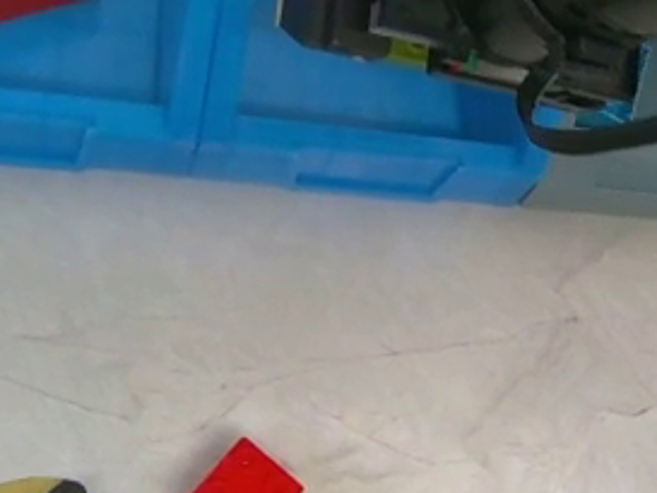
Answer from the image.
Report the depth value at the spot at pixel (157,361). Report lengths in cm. Looks like 39.7 centimeters.
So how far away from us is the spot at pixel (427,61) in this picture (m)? Approximately 0.304 meters.
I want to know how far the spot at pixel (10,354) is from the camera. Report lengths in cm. Roughly 38.4 centimeters from the viewpoint.
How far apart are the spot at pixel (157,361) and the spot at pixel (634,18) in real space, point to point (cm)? I get 24.4 centimeters.
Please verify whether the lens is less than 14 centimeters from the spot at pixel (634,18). No
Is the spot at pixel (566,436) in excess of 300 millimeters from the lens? Yes
